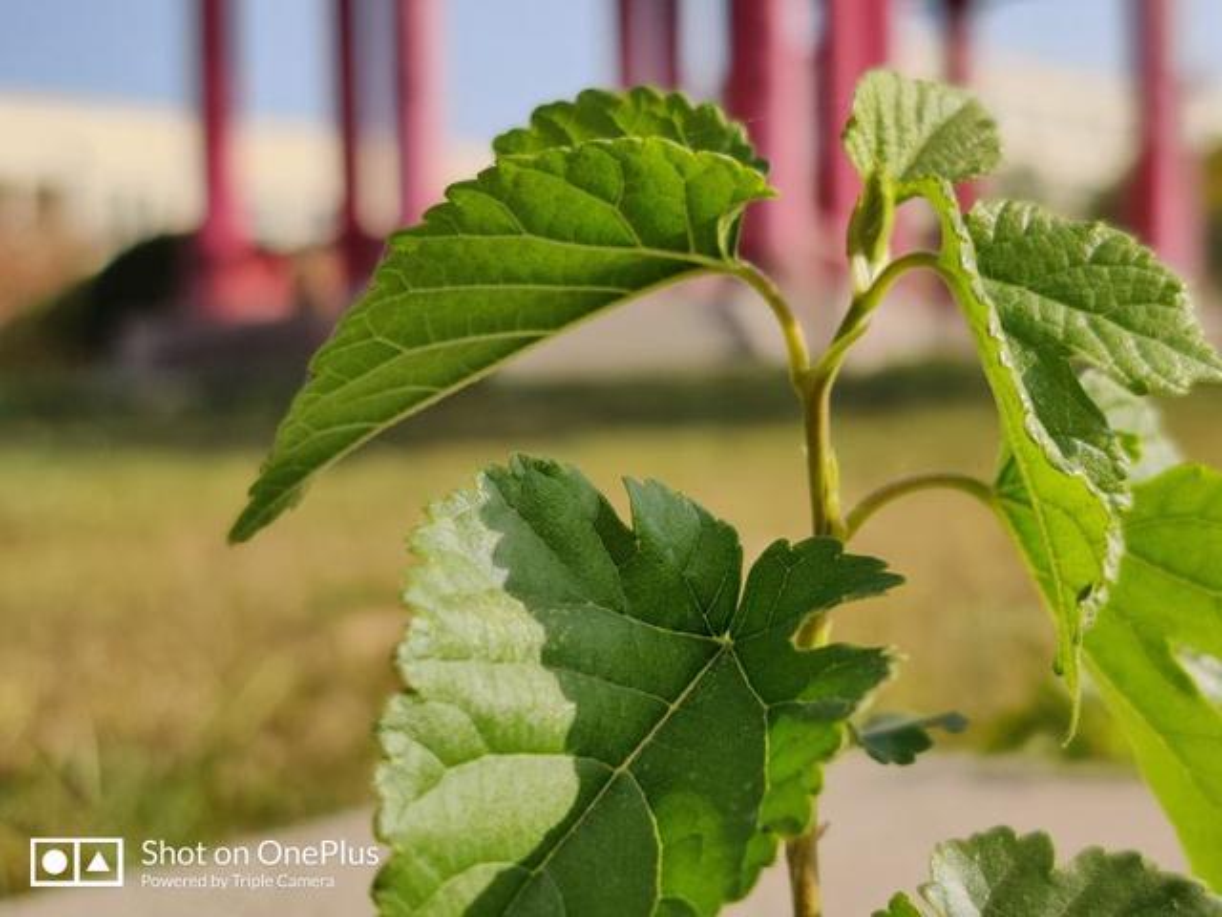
distance from camera to the green leaf at column 503, row 287:
30.8 cm.
estimated 3D distance, pixel column 1091, row 253 to the green leaf at column 503, row 287:
7.1 cm.
range to pixel column 1091, row 253:
29.5 cm.
sensor-to-pixel column 879, row 207 distance:
31.5 cm.
pixel column 568, row 551 observed depth:
28.4 cm.
pixel column 751, row 595 z distance from camera:
28.5 cm.
